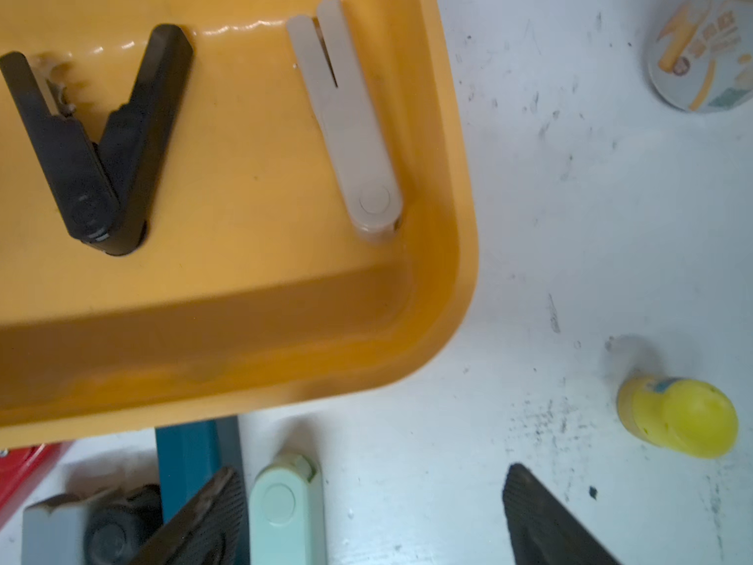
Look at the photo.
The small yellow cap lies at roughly 15.3 centimetres from the camera.
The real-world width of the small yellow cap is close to 3.2 centimetres.
